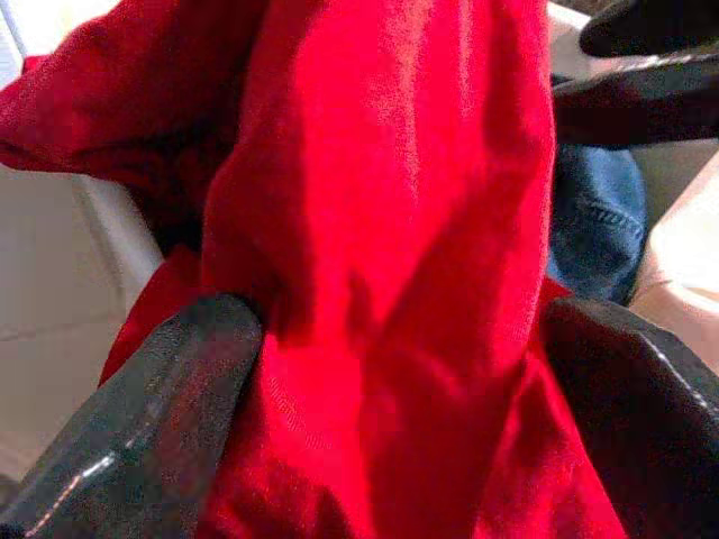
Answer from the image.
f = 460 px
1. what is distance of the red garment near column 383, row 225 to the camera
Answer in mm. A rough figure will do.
87 millimeters
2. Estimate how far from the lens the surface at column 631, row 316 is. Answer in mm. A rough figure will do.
82 millimeters
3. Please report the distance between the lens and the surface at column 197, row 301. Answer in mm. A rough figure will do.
84 millimeters
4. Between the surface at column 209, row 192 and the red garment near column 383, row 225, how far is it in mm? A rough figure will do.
34 millimeters
